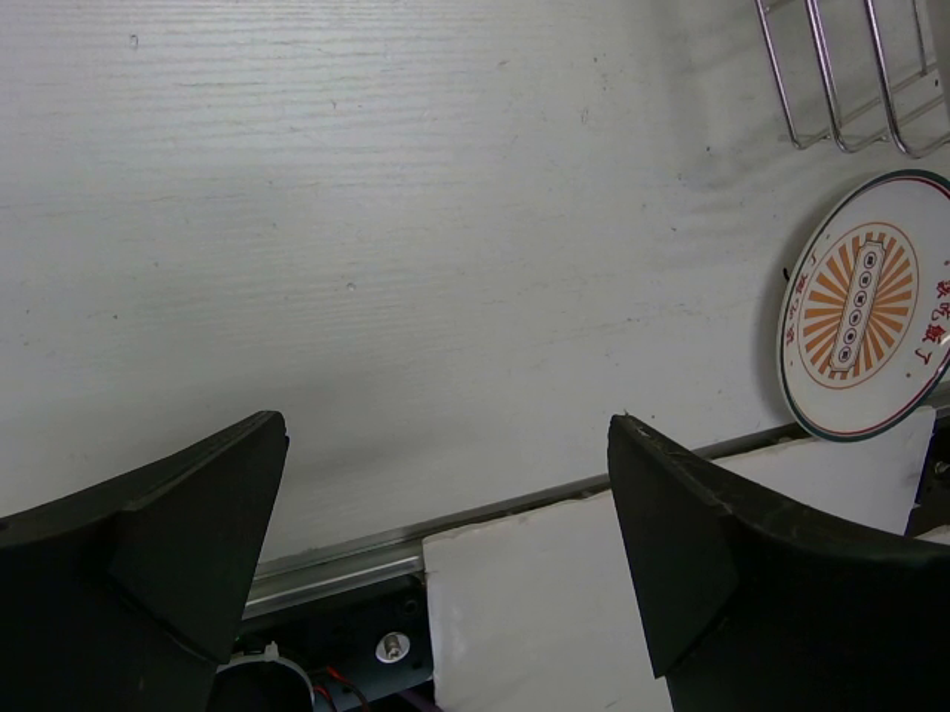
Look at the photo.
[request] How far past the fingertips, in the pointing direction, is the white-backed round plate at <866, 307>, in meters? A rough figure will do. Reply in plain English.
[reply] The remaining forward travel before the fingers are even with the white-backed round plate at <866, 307> is 0.19m.
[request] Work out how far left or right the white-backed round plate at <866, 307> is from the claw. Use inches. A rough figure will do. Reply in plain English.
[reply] Centering the tool tip on the white-backed round plate at <866, 307> calls for a sideways translation of 11in to the right.
